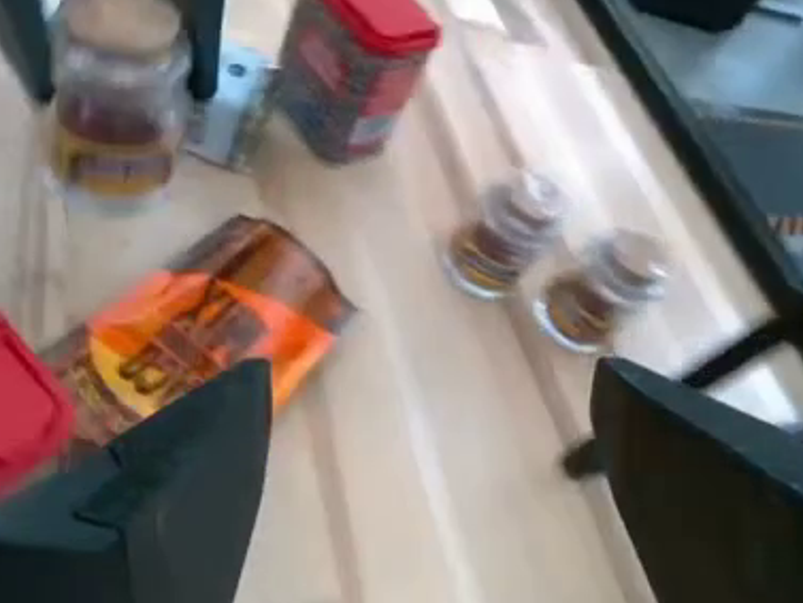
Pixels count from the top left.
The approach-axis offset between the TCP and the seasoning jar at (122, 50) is 8.7 centimeters.
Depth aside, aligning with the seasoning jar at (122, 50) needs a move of 7.4 centimeters left and 4.7 centimeters up.
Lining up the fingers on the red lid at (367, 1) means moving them 1.3 centimeters left and 6.0 centimeters up.
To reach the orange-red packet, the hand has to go left.
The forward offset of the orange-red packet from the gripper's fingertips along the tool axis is 15.5 centimeters.
